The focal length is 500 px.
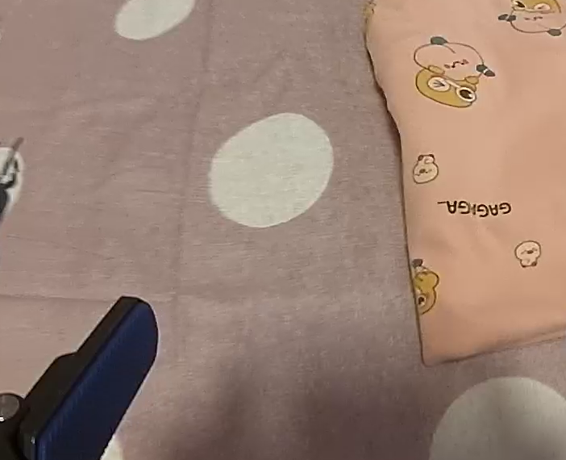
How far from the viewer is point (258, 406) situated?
8.18 inches

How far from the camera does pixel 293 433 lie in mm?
200

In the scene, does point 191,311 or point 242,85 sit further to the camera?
point 242,85

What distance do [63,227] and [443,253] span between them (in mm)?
210

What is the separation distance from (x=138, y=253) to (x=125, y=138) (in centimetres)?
8.2

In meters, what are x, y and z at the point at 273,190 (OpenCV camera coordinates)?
(-0.005, -0.020, 0.259)

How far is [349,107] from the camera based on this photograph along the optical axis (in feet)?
0.909

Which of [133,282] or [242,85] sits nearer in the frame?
[133,282]

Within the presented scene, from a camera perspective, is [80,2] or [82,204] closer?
[82,204]

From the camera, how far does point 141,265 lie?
25.3cm

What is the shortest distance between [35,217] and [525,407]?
0.925 ft

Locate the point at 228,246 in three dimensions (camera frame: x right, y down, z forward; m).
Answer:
(-0.027, 0.009, 0.249)

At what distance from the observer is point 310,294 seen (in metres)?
0.228

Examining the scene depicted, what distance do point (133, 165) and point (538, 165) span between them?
0.225 m

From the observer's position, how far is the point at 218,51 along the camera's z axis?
12.67 inches

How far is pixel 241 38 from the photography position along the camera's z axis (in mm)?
324

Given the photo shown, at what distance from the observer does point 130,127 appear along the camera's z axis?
301 mm

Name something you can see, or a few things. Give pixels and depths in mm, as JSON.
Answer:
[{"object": "folded garment", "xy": [546, 158], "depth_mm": 216}, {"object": "bedspread", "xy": [223, 21], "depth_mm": 337}]
